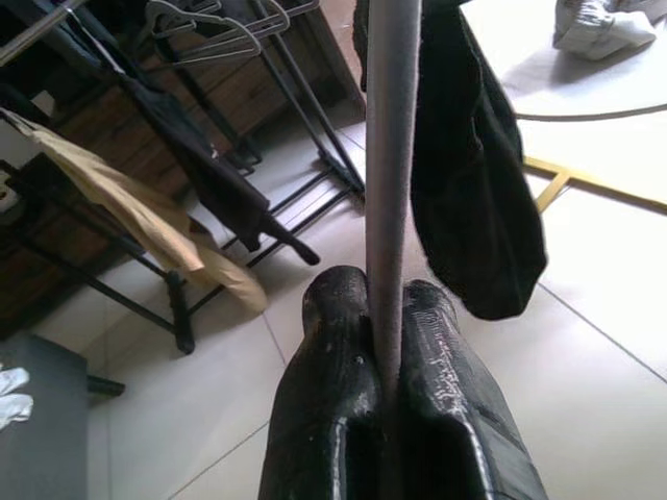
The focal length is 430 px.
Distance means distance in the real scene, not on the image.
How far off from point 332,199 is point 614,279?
2.419ft

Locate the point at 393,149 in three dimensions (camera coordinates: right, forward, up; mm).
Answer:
(9, 60, 14)

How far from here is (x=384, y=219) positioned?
61 millimetres

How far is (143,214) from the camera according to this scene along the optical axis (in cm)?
85.3

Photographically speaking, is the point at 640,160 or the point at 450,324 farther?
the point at 640,160

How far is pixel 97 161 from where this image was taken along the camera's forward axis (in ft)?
2.734

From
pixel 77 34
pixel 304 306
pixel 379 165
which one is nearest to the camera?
pixel 379 165

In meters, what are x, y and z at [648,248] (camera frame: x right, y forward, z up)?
(0.608, 0.797, 0.005)

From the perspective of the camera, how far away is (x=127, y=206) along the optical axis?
2.760 feet

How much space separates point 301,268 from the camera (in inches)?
47.81

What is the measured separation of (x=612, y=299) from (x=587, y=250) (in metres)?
0.113

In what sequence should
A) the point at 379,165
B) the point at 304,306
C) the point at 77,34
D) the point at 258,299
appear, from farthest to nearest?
1. the point at 258,299
2. the point at 77,34
3. the point at 304,306
4. the point at 379,165

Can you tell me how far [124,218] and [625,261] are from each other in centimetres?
99.3

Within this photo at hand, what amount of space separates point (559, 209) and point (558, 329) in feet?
0.928

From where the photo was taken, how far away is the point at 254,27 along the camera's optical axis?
791mm

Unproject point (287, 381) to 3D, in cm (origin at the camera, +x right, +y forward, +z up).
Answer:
(-0.7, 6.6, -2.0)

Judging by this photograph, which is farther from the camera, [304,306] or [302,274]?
[302,274]

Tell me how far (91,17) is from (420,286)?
92.6cm

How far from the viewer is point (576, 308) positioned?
794mm

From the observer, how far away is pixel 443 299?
85 millimetres

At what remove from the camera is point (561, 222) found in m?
0.903

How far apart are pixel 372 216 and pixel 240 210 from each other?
0.948 metres

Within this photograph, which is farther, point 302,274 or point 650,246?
point 302,274
